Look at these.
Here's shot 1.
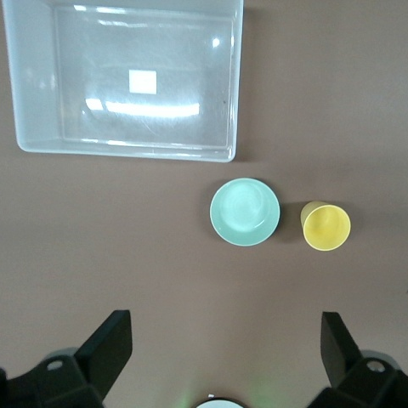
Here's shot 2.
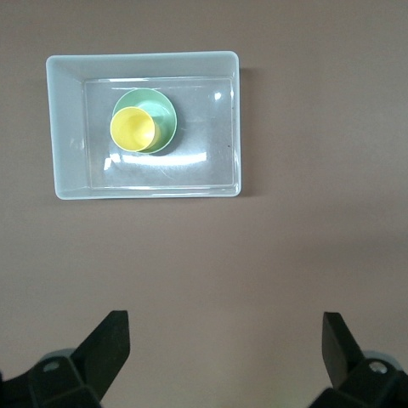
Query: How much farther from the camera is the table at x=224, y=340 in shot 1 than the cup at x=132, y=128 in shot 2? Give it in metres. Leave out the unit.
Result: 0.091
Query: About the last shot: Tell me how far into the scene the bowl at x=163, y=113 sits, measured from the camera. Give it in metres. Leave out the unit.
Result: 0.646
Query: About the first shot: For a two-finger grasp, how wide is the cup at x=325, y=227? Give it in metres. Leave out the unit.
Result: 0.082
